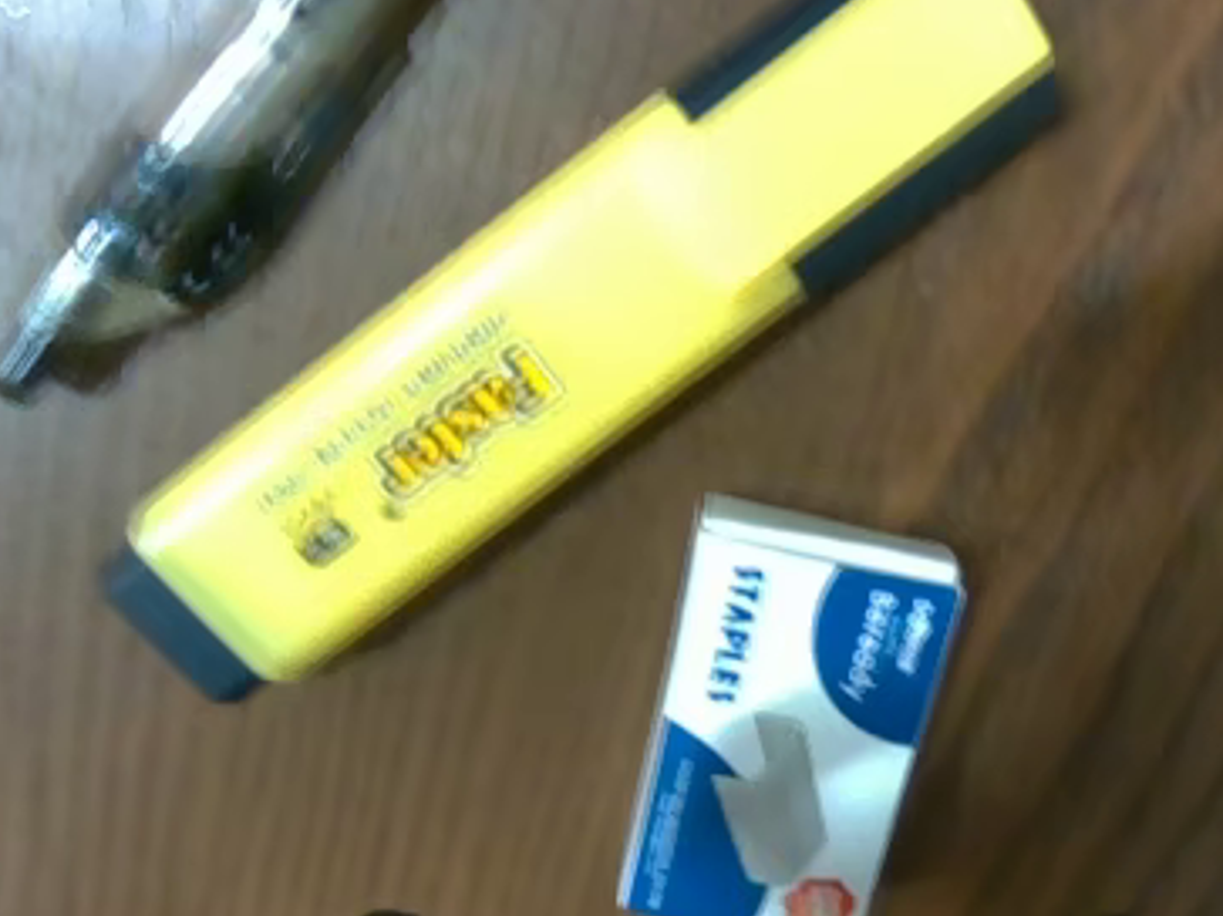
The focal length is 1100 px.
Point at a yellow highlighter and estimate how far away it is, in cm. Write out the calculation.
Location: (779, 166)
Edges: (505, 212), (648, 408)
Size in the image = sqrt((648 - 505)^2 + (408 - 212)^2) = 243 px
Real size: about 2.5 cm
Depth = focal length * real size / size in the image = 1100 * 2.5 / 243 = 11.3 cm
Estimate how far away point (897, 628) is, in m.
0.12
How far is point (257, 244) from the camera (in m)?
0.12
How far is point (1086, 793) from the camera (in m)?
0.15
